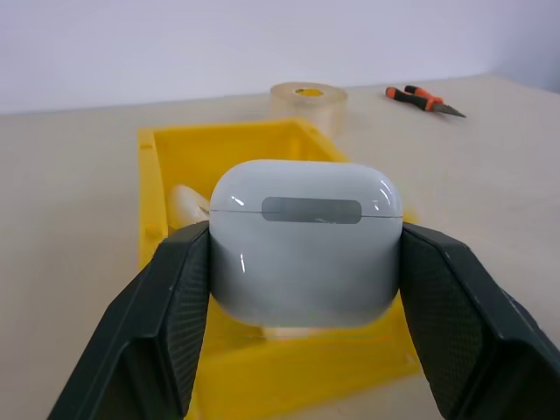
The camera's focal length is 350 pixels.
Q1. Which object has the greater depth, the spot at pixel <287, 178> or the spot at pixel <548, 54>?
A1. The spot at pixel <548, 54>.

Q2. Distance from camera to the spot at pixel <323, 397> minus distance to the spot at pixel <442, 280>: what is it?
A2. Approx. 6.6 cm.

Q3. Need the farther of the spot at pixel <302, 404> and the white case @ <305, 241> from the camera.
A3. The spot at pixel <302, 404>.

Q4. What distance is the spot at pixel <230, 230> from the camera at?
A4. Approx. 8.7 cm.

Q5. What distance separates the spot at pixel <296, 248> from the camera?
A5. Approx. 8.7 cm.

